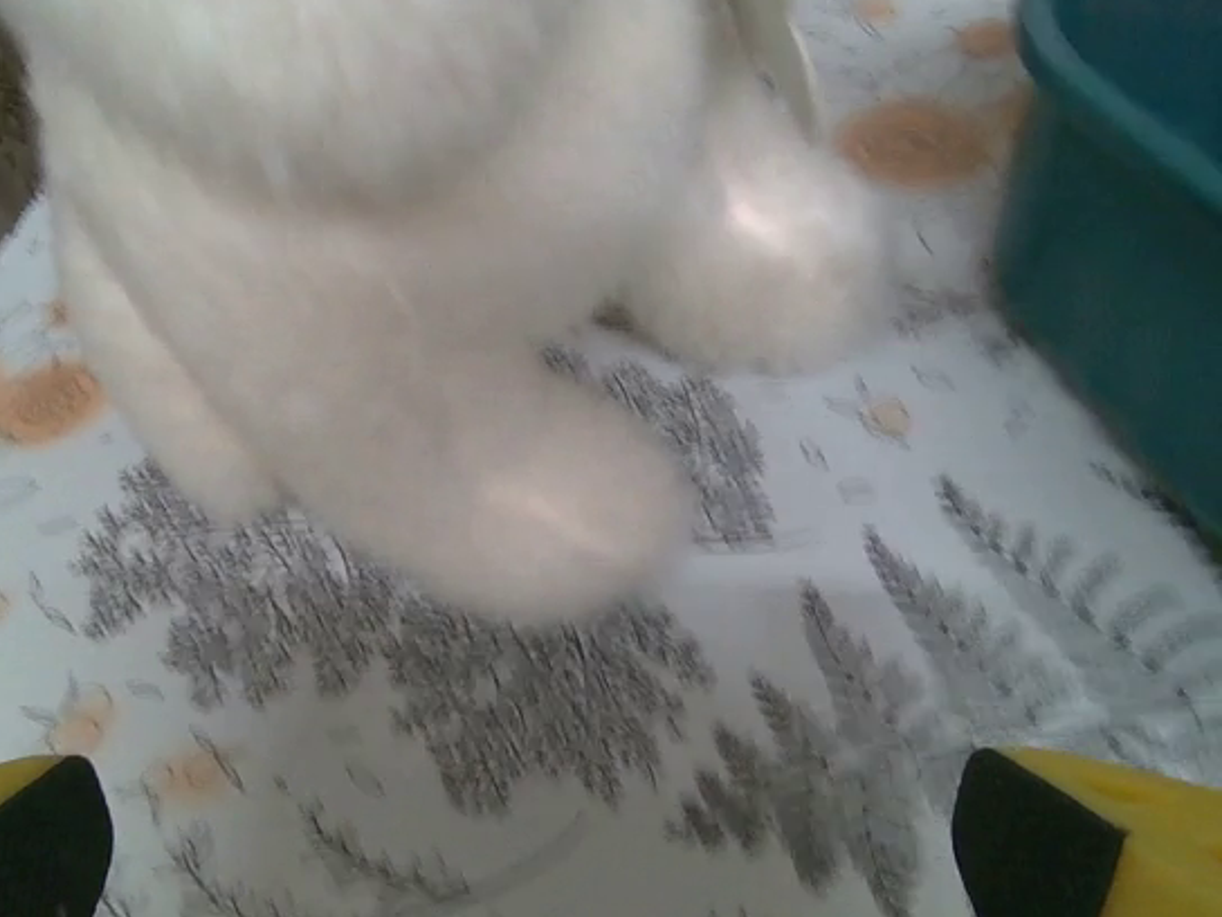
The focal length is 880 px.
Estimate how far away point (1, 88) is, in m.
0.36
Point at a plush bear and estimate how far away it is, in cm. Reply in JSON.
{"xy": [414, 268], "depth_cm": 11.6}
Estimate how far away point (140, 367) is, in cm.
16.0
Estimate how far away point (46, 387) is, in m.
0.24
